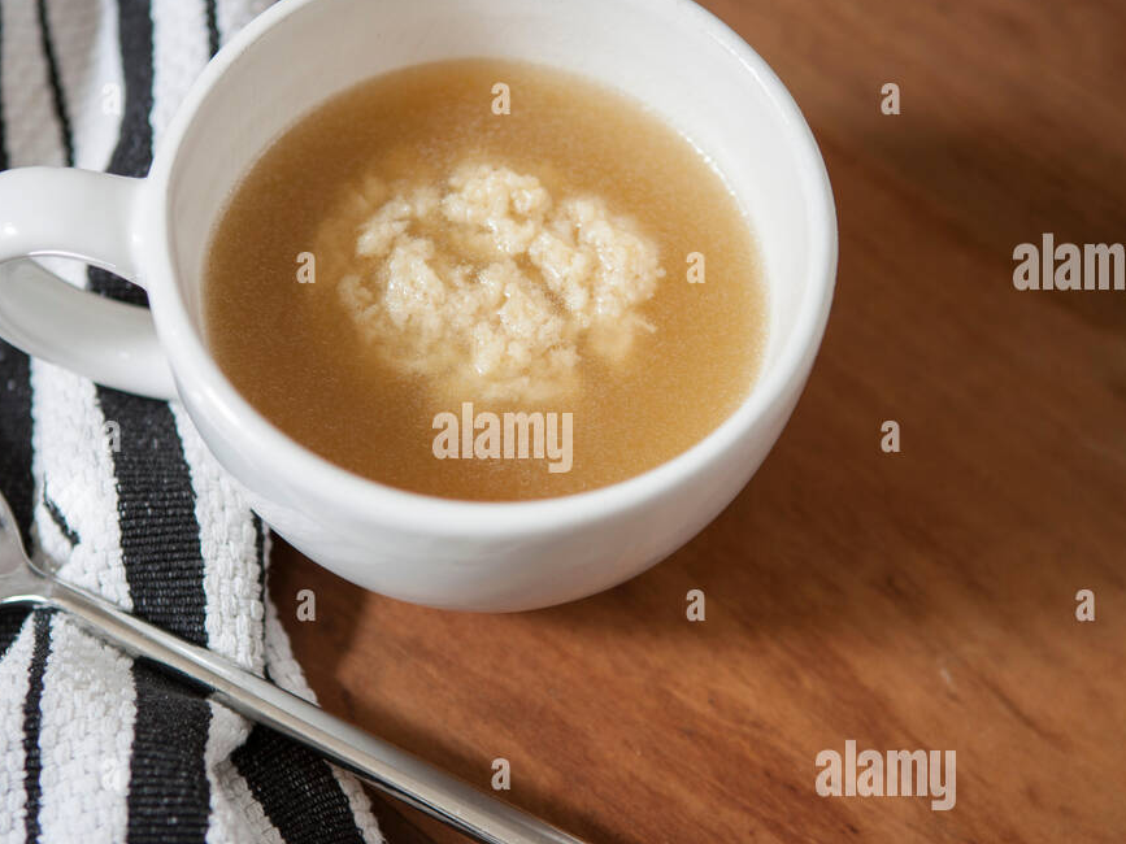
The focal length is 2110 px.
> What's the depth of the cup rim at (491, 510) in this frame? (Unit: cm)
31.1cm.
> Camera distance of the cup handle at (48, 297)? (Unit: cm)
35.4cm.
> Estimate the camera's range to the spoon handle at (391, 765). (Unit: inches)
13.7in.
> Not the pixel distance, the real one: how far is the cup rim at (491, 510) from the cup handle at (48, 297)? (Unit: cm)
9.3cm.
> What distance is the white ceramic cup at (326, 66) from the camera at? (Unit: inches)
14.3in.
